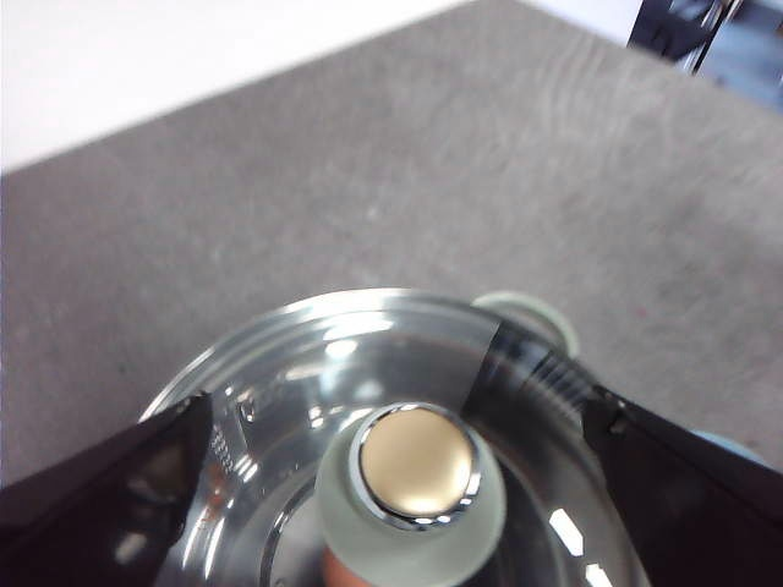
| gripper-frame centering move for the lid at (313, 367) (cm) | 5 to the left, then 7 down |
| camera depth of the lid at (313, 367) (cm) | 29 |
